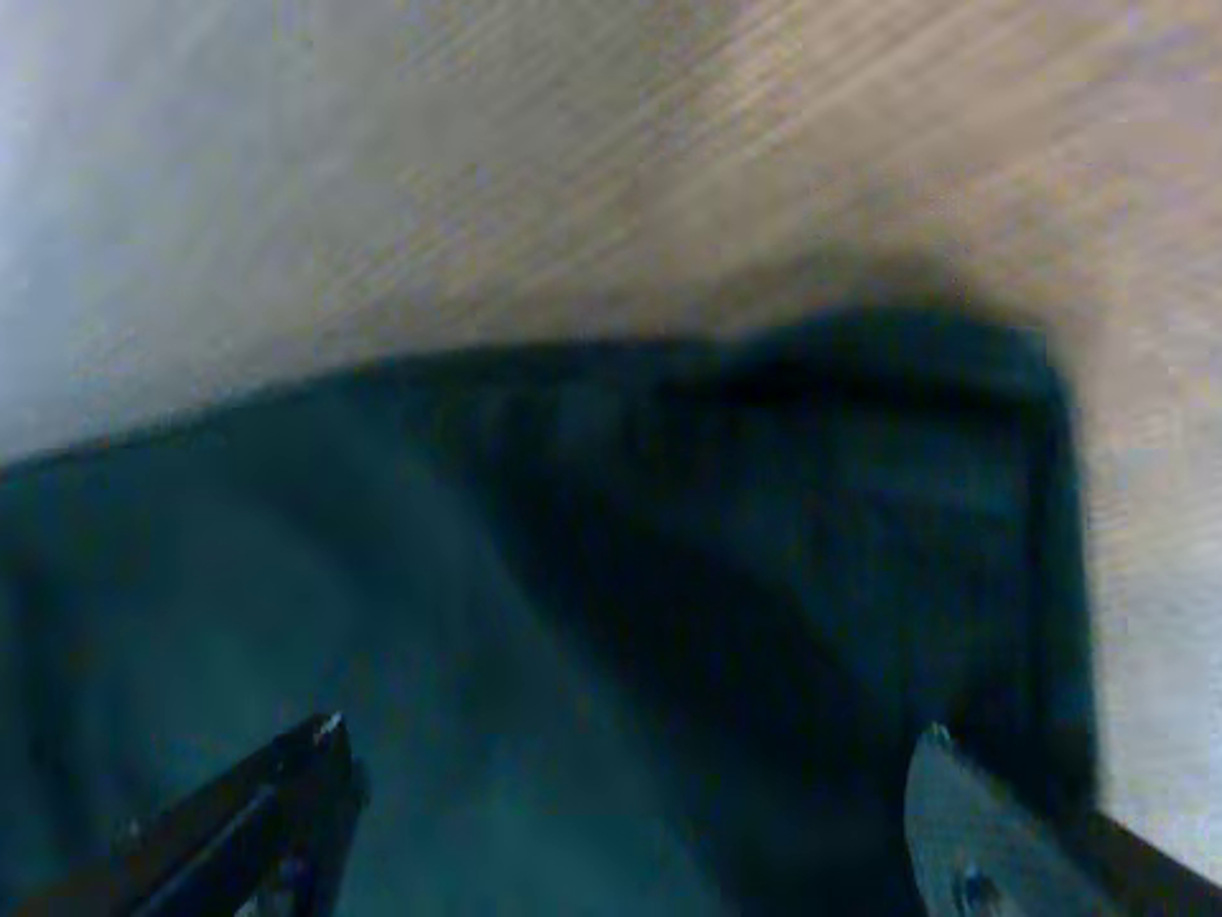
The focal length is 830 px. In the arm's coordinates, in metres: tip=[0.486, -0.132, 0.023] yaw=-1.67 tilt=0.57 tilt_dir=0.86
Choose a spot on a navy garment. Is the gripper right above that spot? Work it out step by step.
Navy garment: at (642, 571)
Going straight down, the gripper lands at: (710, 688)
Gap right in the picture ≈ -0.011 m
Gap up in the picture ≈ 0.015 m
Picture right, in the arm's axes = (cos(yaw), sin(yaw)) = (cos(-1.67), sin(-1.67)) = (-0.099, -0.995)
Picture up, in the arm's axes = (-sin(yaw), cos(yaw)) = (0.995, -0.099)
Move = gap right · picture right + gap up · picture up = -0.011 · (-0.099, -0.995) + 0.015 · (0.995, -0.099) = (0.016, 0.009) m
Target = tip + move = (0.486, -0.132) + (0.016, 0.009) = (0.502, -0.123) m
Distance to move = √(0.016² + 0.009²) = 0.018 m
Lined up (within 0.02 m)? 0.018 < 0.02, so yes
